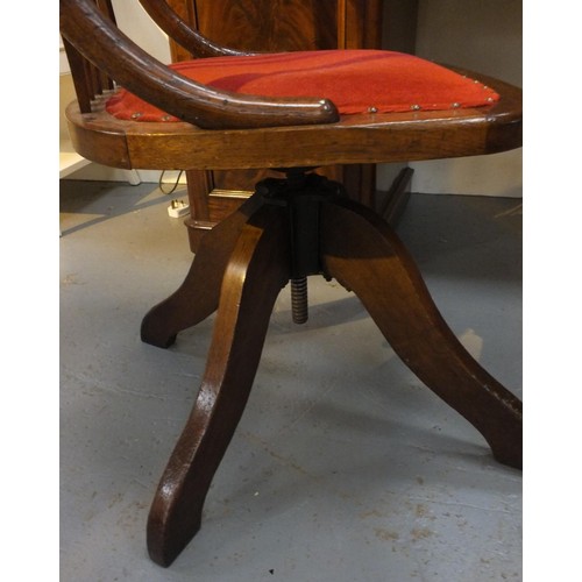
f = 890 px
Prompt: The chair foot located at (221, 381) — how wide is it in reality? I need it in cm. Number only.
Response: 4.9

Prompt: Tell me the actual length of the red fabric cushion located at (327, 82). I need it in cm. Number only.
Response: 35.6

Prompt: the depth at the red fabric cushion located at (327, 82)? I need it in cm. Number only.
Response: 81.0

Prompt: Say the depth of the chair foot located at (221, 381). I need it in cm. Number only.
Response: 91.3

